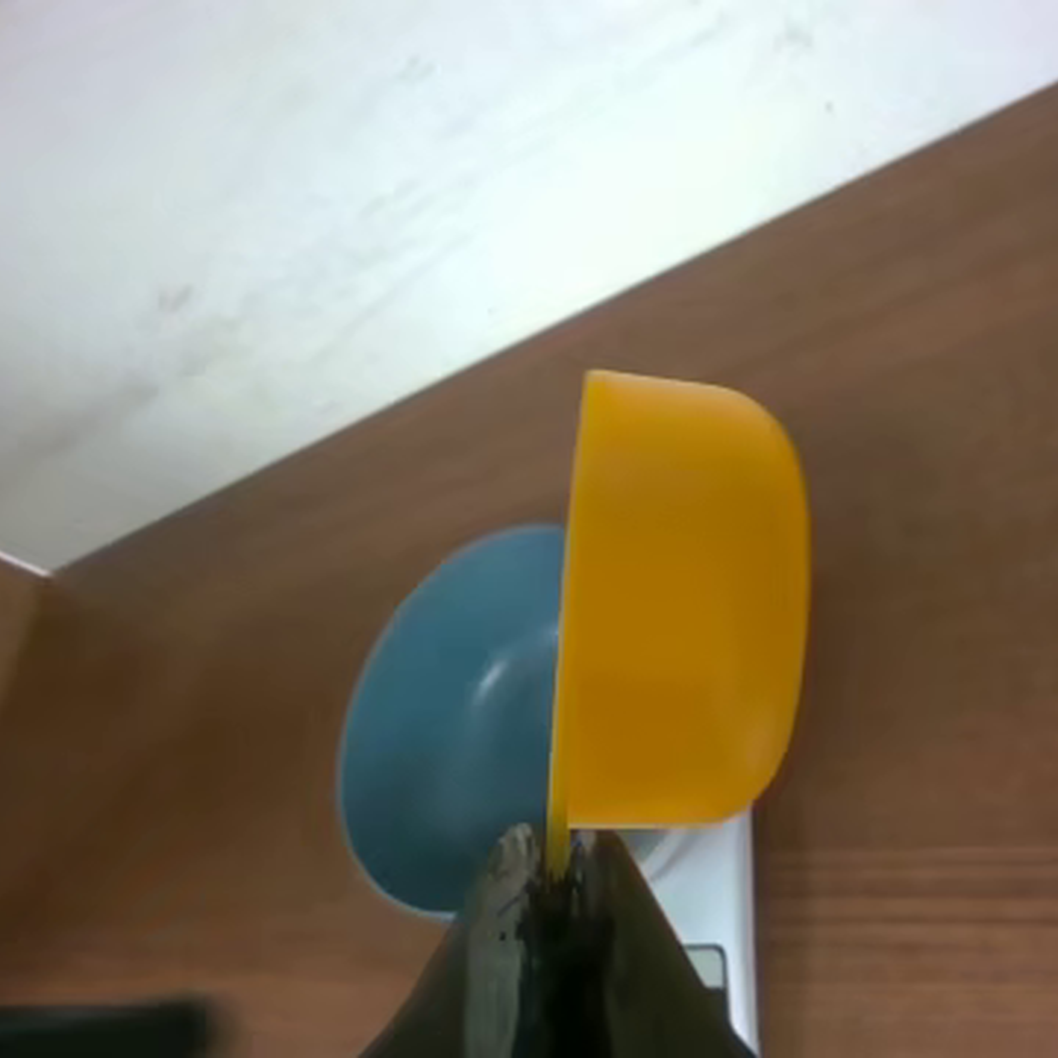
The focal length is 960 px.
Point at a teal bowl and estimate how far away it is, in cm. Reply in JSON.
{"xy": [454, 695], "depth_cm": 47.1}
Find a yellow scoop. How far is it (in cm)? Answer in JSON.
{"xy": [689, 750], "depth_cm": 9.2}
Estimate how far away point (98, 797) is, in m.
0.768
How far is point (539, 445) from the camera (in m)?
0.628
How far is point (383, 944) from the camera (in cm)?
50.5
